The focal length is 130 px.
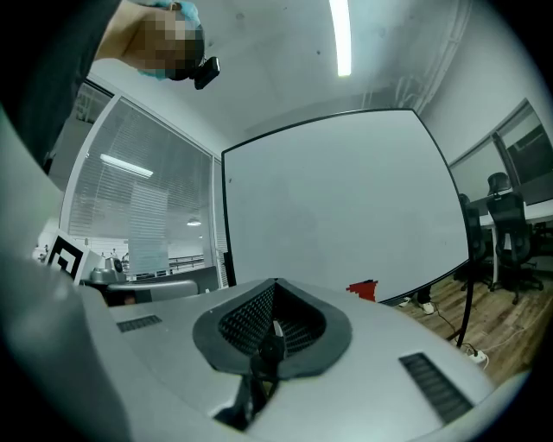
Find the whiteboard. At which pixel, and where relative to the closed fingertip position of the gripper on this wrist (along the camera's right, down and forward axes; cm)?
(346, 206), offset (26.0, -9.6, 33.1)

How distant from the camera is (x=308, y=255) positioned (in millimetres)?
453

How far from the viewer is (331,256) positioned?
0.43m

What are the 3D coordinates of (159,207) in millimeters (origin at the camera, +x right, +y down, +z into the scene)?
(-947, -90, 851)

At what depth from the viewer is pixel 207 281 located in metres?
1.11

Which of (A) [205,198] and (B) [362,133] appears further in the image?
(A) [205,198]

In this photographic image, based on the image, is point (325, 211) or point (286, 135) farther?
point (286, 135)

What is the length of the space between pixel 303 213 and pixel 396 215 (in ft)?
1.15

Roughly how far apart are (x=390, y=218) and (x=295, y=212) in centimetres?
35.9

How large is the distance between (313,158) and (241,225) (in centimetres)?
41.5

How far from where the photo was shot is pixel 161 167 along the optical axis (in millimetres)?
871

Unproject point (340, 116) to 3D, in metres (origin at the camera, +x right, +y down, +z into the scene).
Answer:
(0.302, -0.482, 0.489)

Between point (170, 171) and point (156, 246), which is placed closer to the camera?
point (156, 246)

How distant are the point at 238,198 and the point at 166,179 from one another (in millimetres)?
896

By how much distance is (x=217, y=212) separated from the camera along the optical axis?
1.41 m

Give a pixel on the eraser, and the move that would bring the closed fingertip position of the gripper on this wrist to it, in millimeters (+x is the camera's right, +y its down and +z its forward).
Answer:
(364, 289), offset (316, 197, 268)

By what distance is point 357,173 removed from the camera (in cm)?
44.0

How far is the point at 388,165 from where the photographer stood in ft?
1.32

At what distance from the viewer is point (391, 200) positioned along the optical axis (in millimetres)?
387
